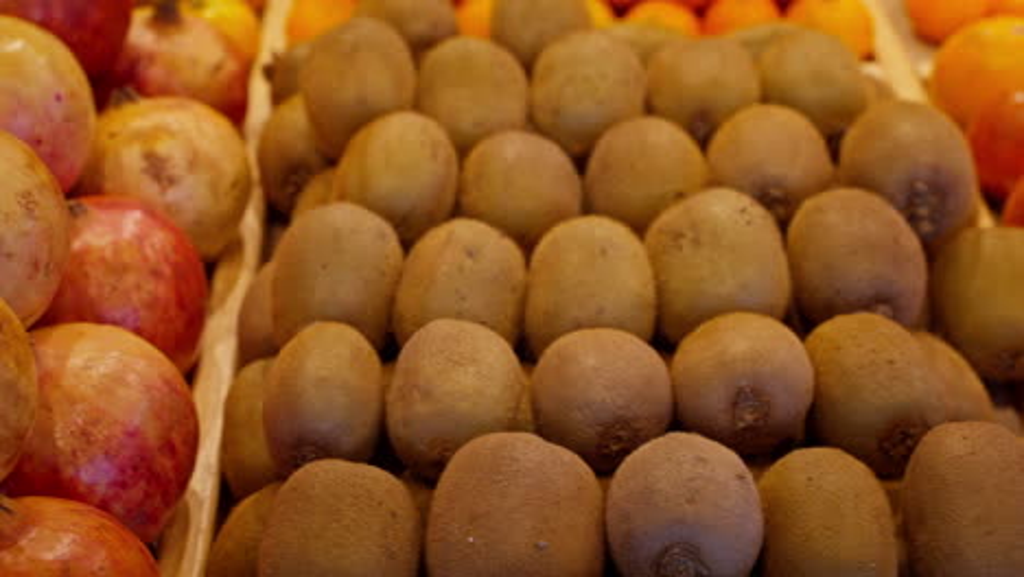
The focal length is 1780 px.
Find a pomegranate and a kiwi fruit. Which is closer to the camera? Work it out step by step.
Pomegranate: pixel (132, 276), depth ~ 71.1 cm
Kiwi fruit: pixel (871, 390), depth ~ 63.1 cm
Comparison: 63.1 < 71.1
Closer to the camera: kiwi fruit
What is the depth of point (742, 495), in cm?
58.1
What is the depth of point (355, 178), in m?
0.717
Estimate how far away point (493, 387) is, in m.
0.621
